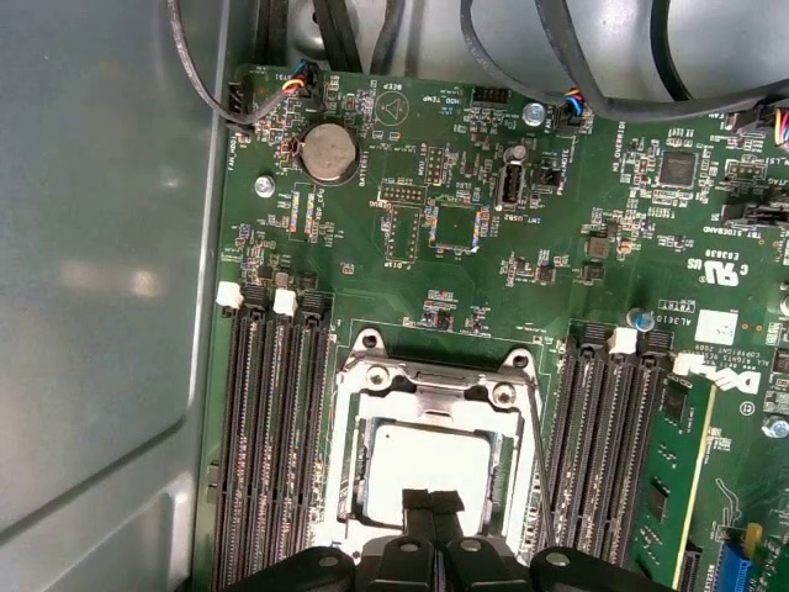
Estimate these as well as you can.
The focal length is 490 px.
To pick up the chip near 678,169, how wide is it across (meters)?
0.011 m
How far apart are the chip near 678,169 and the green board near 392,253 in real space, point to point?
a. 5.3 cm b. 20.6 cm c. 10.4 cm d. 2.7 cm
c. 10.4 cm
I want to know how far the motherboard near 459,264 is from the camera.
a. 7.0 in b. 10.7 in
a. 7.0 in
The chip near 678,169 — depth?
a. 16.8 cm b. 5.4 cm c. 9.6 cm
a. 16.8 cm
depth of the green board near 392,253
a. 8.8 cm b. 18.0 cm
b. 18.0 cm
